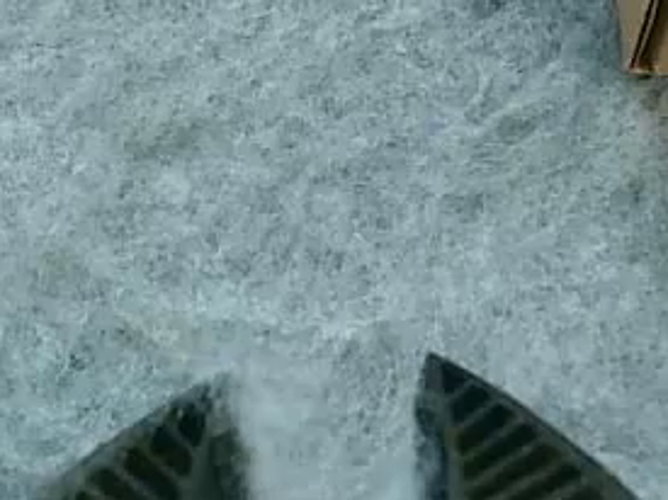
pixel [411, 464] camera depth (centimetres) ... 15.9
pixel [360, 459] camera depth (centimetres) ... 16.0
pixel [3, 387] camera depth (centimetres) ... 16.9
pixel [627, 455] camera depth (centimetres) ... 15.8
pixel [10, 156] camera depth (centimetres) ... 18.3
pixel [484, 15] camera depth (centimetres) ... 18.5
